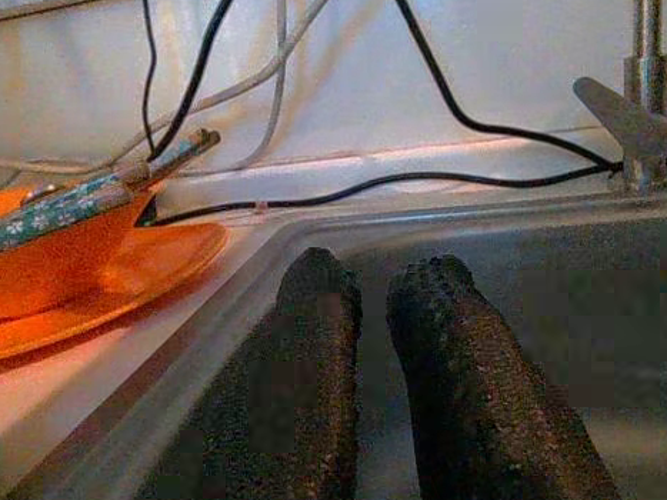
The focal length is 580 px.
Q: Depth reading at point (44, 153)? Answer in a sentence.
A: Point (44, 153) has a depth from the camera of 53.4 centimetres.
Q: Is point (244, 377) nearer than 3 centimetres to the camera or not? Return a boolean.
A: False
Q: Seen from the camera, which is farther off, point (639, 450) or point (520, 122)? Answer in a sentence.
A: Of the two, point (639, 450) and point (520, 122), the farther is point (520, 122).
